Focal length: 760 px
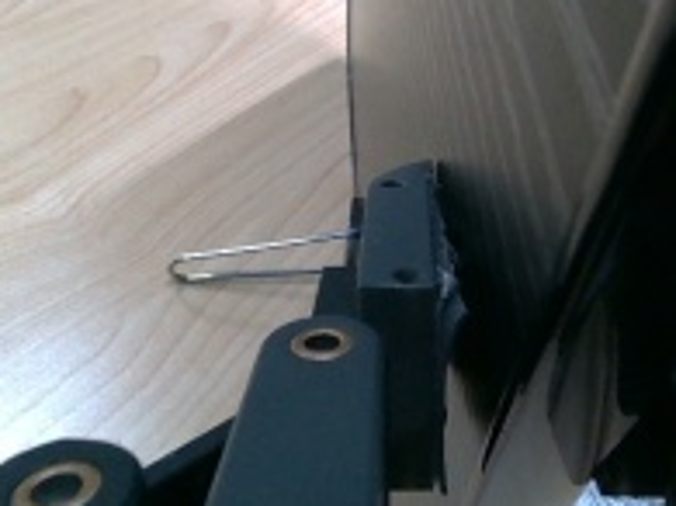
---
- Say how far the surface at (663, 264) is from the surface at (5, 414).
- 9.0 inches
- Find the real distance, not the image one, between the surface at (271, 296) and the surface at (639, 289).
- 9.5 inches
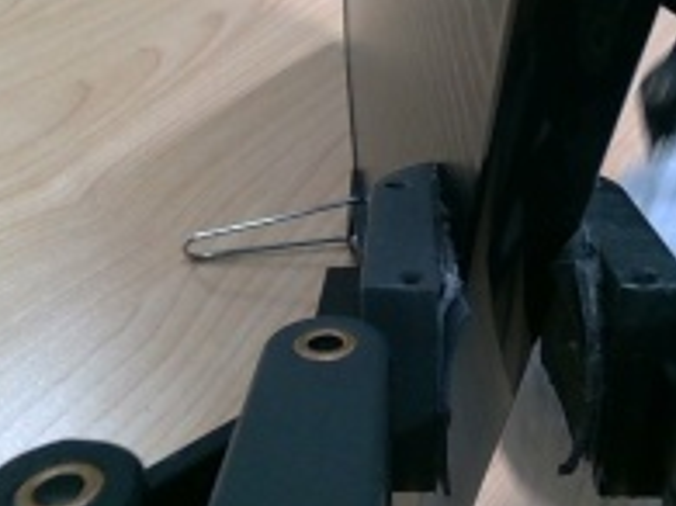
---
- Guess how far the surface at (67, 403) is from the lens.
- 10.1 inches
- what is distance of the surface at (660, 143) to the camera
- 7.1 inches
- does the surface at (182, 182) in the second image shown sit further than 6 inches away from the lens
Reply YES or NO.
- YES
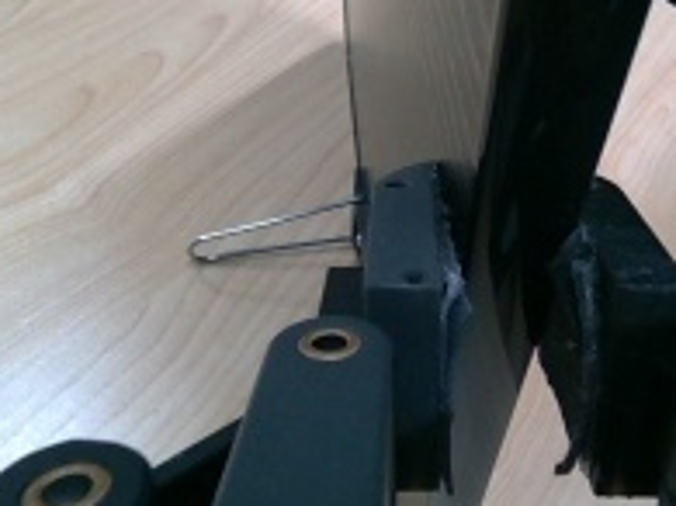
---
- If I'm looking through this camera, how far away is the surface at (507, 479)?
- 11.2 inches
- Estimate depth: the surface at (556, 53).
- 2.8 inches
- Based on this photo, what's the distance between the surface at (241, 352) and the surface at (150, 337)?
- 1.3 inches
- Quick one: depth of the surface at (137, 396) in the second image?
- 10.4 inches
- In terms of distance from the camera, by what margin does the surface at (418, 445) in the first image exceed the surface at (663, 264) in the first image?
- 1.1 inches
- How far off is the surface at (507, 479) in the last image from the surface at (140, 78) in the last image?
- 9.4 inches
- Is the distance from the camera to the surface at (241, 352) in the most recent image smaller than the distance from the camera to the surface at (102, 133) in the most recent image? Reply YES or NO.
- YES
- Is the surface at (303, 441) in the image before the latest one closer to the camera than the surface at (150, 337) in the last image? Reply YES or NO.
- YES
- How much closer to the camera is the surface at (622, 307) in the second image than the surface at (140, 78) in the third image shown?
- 11.0 inches
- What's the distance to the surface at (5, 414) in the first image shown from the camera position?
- 9.6 inches
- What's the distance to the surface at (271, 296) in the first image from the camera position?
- 11.7 inches
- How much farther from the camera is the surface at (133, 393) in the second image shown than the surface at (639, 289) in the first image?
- 8.0 inches
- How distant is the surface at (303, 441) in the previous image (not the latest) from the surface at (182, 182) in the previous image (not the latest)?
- 10.7 inches
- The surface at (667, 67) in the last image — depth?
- 20.1 inches
